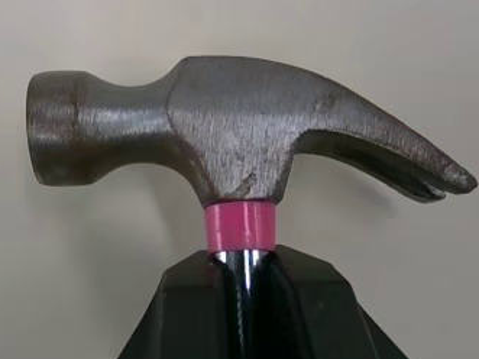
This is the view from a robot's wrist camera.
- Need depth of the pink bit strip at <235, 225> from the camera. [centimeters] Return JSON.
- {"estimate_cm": 9.2}
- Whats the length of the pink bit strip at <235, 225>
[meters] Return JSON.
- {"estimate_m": 0.011}
